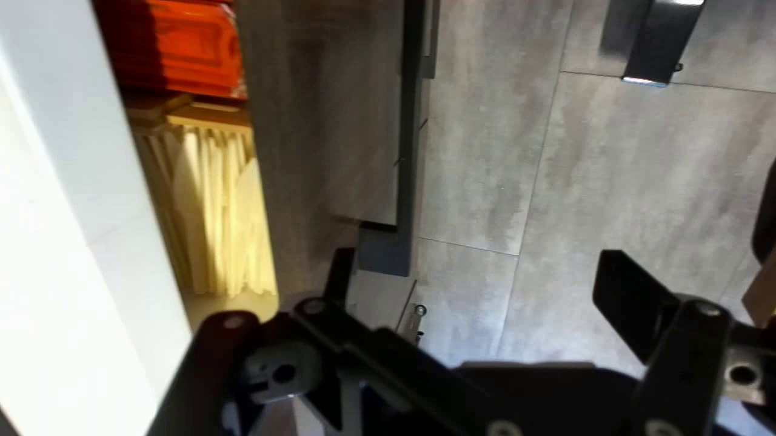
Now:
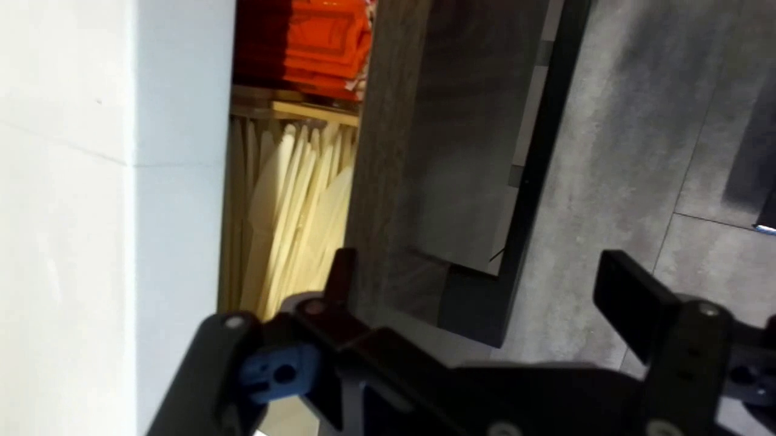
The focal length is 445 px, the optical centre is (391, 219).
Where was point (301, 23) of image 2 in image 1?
[168, 33]
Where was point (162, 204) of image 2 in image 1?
[114, 258]
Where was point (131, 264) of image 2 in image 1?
[106, 307]
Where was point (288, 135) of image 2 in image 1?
[189, 134]
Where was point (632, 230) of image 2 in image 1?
[526, 93]
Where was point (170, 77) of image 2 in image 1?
[85, 165]
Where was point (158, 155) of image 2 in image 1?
[98, 226]
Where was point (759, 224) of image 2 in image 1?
[625, 76]
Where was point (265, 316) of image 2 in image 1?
[215, 279]
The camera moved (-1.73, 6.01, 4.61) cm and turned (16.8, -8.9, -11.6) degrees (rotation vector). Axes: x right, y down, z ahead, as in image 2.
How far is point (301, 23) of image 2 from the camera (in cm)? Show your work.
Same point in image 1: (168, 33)
Lens distortion: small
Corrected for the turn = (168, 33) rotated by (-16.8, 8.9, 11.6) degrees = (286, 150)
Shift in y = 150 − 23 = 127 px
Pixels from centre = 150 − 219 = -69 px
Depth = (focal length × move down − pixels from centre × move ahead) / shift = (445 × 6.01 − (-69) × 4.61) / 127 = (2674.45 − (-318.09)) / 127 = 2992.54 / 127 = 23.6 cm
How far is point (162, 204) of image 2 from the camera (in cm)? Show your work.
Same point in image 1: (114, 258)
Lens distortion: small
Corrected for the turn = (114, 258) rotated by (-16.8, 8.9, 11.6) degrees = (176, 337)
Shift in y = 337 − 204 = 133 px
Pixels from centre = 337 − 219 = 118 px
Depth = (focal length × move down − pixels from centre × move ahead) / shift = (445 × 6.01 − 118 × 4.61) / 133 = (2674.45 − 543.98) / 133 = 2130.47 / 133 = 16.0 cm
